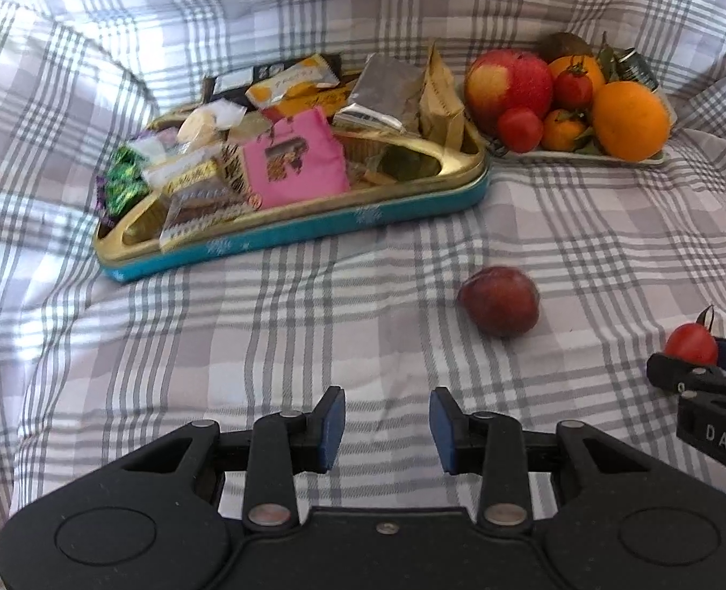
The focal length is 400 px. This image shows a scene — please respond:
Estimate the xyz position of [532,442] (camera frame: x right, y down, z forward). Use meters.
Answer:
(0.042, 0.037, 0.089)

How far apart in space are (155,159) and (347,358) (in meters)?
0.21

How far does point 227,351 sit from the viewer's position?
8.66 inches

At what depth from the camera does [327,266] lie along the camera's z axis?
9.78 inches

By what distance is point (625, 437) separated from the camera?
0.16 meters

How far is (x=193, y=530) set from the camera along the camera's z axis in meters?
0.05

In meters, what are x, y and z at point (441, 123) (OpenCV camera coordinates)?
(0.052, -0.117, 0.253)

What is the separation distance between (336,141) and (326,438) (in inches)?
8.28

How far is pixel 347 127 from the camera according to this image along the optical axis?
0.863ft

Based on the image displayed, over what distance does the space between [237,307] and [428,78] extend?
0.22 meters

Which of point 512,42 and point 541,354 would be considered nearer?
point 541,354

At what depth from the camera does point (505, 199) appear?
264 mm

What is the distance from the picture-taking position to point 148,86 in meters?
0.34

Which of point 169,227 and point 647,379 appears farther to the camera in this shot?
point 169,227

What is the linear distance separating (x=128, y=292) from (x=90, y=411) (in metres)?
0.09

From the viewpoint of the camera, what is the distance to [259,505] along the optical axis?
0.06 m

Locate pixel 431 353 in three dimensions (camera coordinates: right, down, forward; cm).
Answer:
(3.6, 3.0, 20.6)

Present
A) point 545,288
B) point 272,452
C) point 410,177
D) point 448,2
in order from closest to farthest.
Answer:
1. point 272,452
2. point 545,288
3. point 410,177
4. point 448,2

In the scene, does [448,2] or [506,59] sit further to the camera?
[448,2]

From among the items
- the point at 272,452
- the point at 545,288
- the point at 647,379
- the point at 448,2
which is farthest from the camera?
the point at 448,2

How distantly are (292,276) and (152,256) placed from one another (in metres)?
0.10

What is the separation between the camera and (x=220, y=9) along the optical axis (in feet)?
0.95

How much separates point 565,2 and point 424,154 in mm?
260
